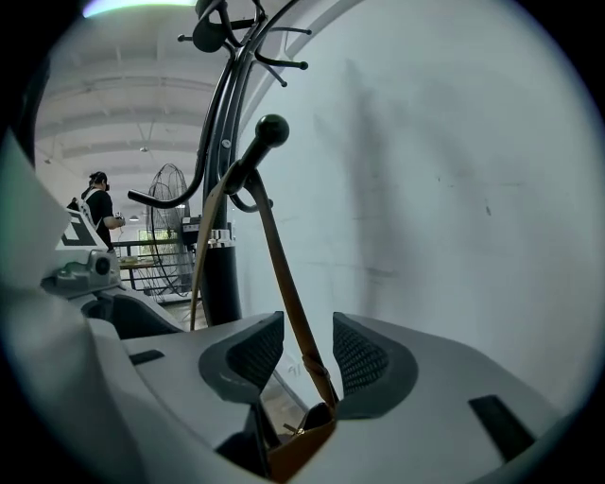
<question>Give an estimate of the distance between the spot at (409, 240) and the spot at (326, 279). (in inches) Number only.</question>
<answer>9.4</answer>
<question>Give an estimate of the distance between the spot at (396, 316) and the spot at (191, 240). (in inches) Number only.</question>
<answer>37.2</answer>
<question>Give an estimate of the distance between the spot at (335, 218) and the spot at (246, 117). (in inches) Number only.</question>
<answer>58.9</answer>
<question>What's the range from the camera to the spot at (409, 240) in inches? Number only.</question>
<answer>9.0</answer>
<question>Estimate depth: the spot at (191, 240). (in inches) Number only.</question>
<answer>26.8</answer>
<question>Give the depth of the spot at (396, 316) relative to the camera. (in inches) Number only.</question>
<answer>9.5</answer>
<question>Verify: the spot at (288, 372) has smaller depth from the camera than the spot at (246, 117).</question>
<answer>Yes</answer>
